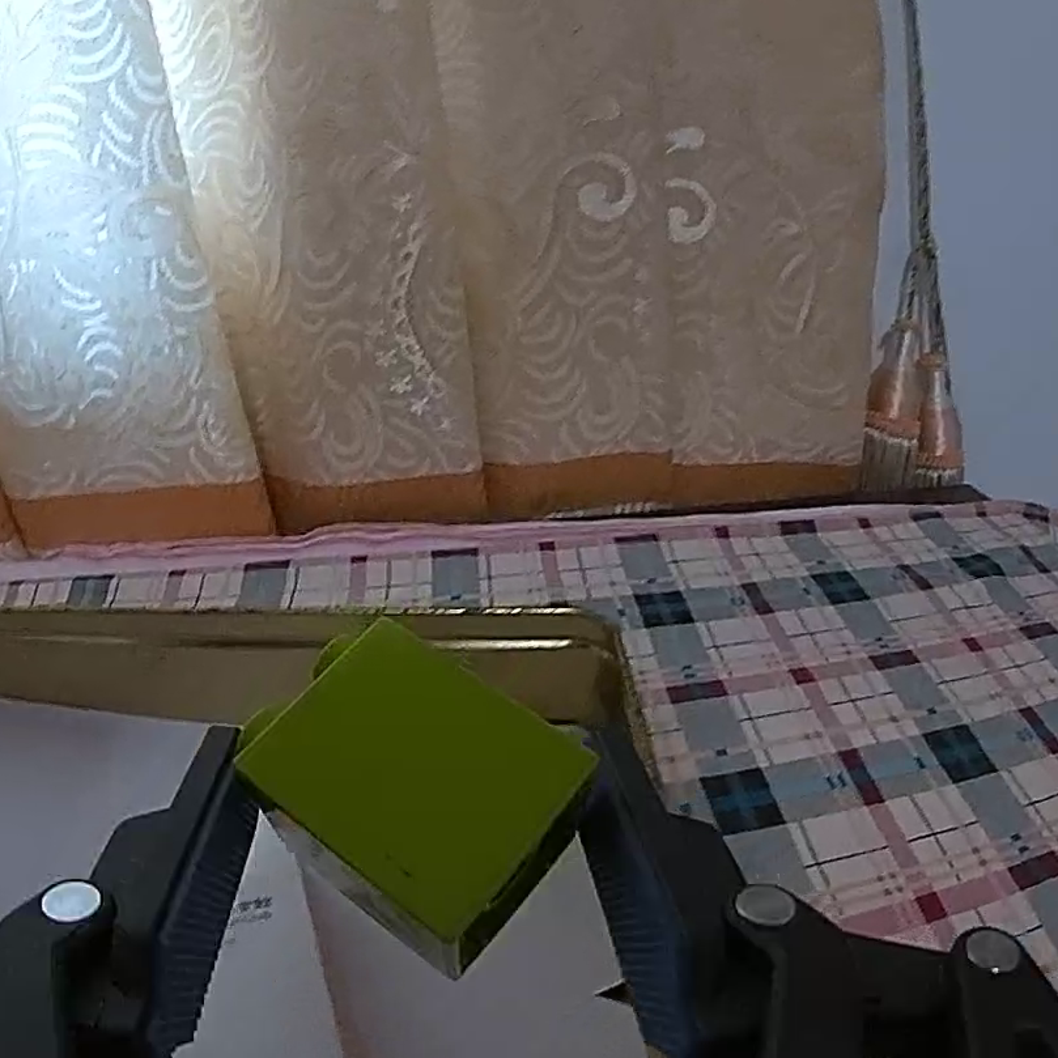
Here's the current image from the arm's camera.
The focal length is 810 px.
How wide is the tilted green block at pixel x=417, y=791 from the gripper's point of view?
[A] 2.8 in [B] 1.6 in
B
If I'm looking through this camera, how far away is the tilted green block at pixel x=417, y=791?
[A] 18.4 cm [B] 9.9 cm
B
